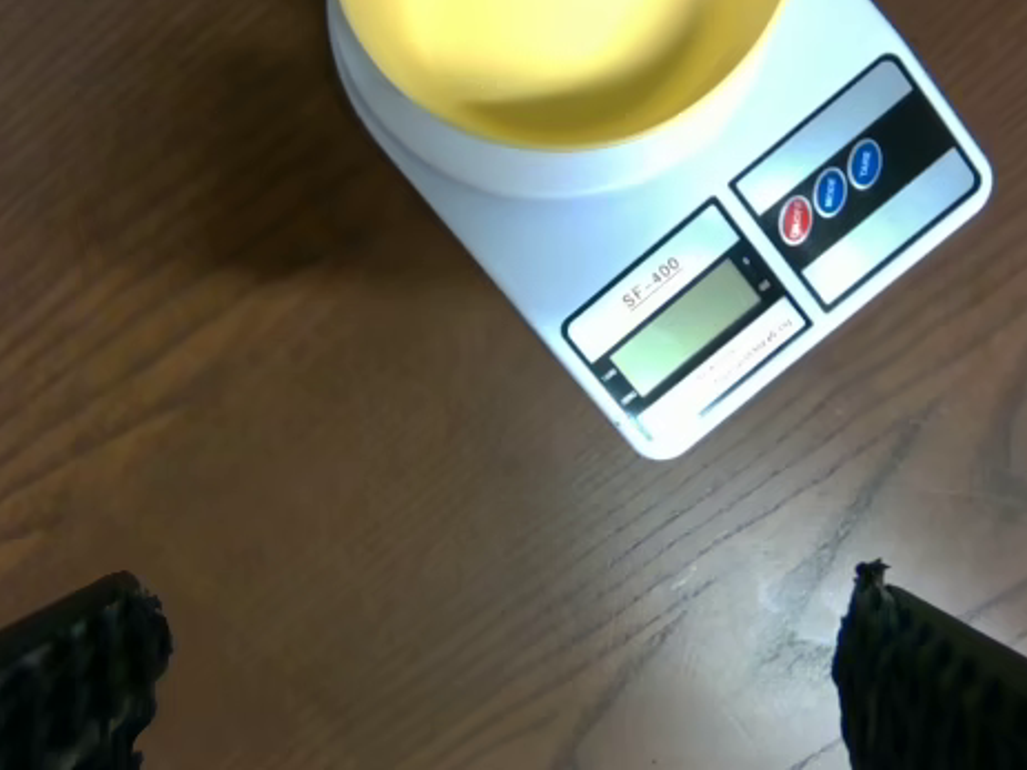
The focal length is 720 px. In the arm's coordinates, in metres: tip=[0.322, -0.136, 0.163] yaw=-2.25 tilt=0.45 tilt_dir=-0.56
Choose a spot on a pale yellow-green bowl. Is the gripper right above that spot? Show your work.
Pale yellow-green bowl: pixel (546, 52)
Going straight down, the gripper lands at: (528, 459)
Offset right in the image ≈ 0.006 m
Offset up in the image ≈ 0.132 m
Image right, in the arm's axes = (cos(yaw), sin(yaw)) = (cos(-2.25), sin(-2.25)) = (-0.628, -0.778)
Image up, in the arm's axes = (-sin(yaw), cos(yaw)) = (0.778, -0.628)
Move = offset right × image right + offset up × image up = 0.006 × (-0.628, -0.778) + 0.132 × (0.778, -0.628) = (0.099, -0.088) m
Goal = tip + move = (0.322, -0.136) + (0.099, -0.088) = (0.421, -0.224) m
Length of the move = √(0.099² + (-0.088)²) = 0.132 m
Lined up (within 0.02 m)? 0.132 ≥ 0.02, so no
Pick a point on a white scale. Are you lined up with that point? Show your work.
White scale: pixel (766, 260)
Going straight down, the gripper lands at: (528, 459)
Offset right in the image ≈ 0.080 m
Offset up in the image ≈ 0.071 m
Image right, in the arm's axes = (cos(yaw), sin(yaw)) = (cos(-2.25), sin(-2.25)) = (-0.628, -0.778)
Image up, in the arm's axes = (-sin(yaw), cos(yaw)) = (0.778, -0.628)
Move = offset right × image right + offset up × image up = 0.080 × (-0.628, -0.778) + 0.071 × (0.778, -0.628) = (0.005, -0.107) m
Goal = tip + move = (0.322, -0.136) + (0.005, -0.107) = (0.327, -0.243) m
Length of the move = √(0.005² + (-0.107)²) = 0.107 m
Lined up (within 0.02 m)? 0.107 ≥ 0.02, so no
